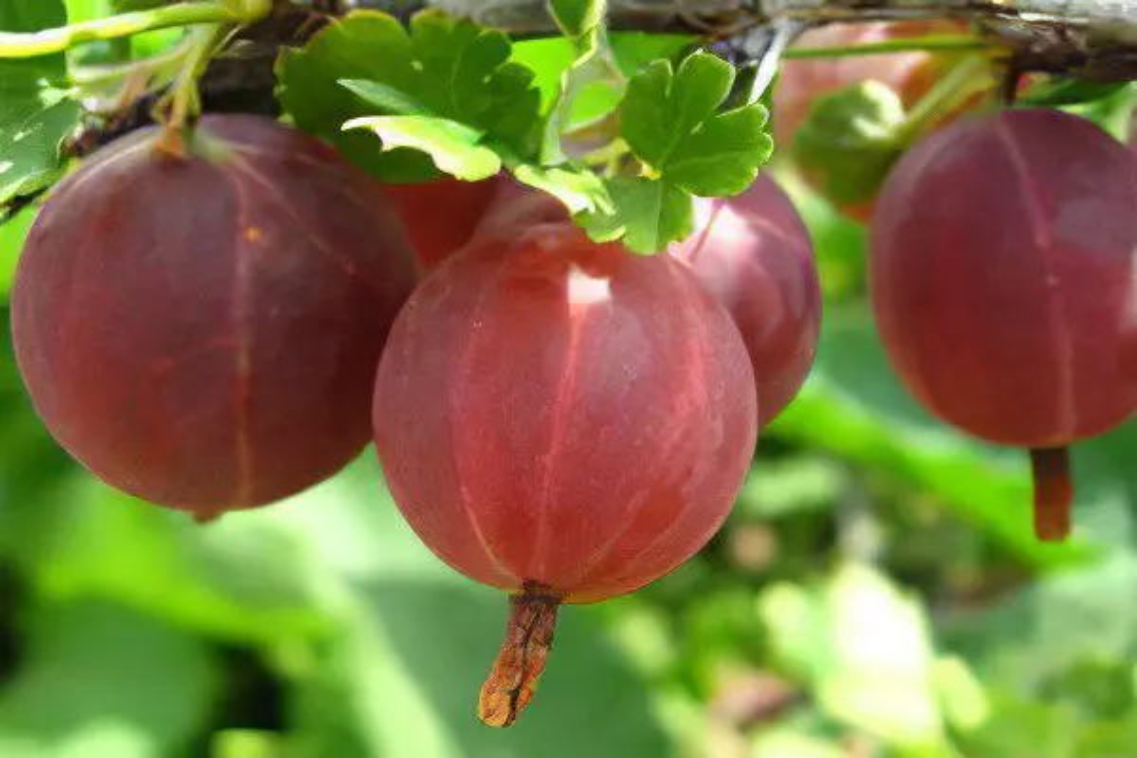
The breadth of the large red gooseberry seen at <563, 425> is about 21 mm.
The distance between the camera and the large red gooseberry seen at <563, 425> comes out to 114 mm.
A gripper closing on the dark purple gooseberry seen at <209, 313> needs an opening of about 23 mm.
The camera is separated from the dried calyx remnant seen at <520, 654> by 118 mm.
